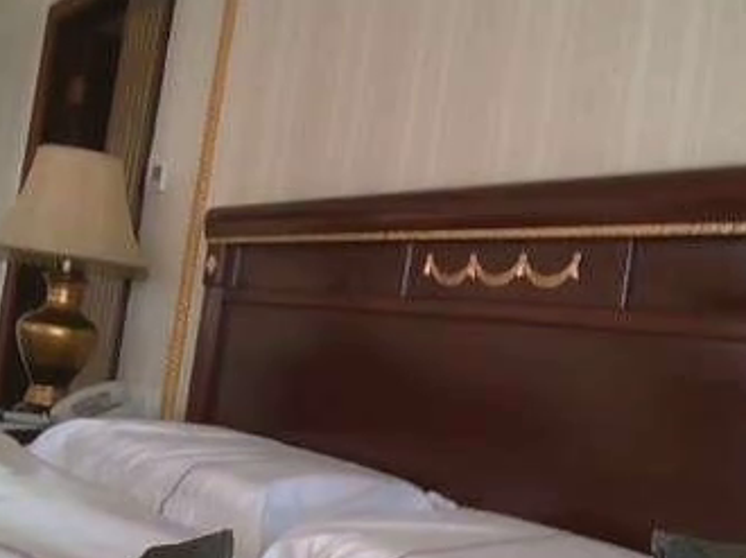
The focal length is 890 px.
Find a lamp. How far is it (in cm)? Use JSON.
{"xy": [68, 220], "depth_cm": 229.2}
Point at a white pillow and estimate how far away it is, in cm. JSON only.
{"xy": [204, 475], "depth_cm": 137.4}
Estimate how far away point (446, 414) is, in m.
1.52
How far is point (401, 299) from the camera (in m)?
1.63
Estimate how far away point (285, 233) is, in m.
1.91
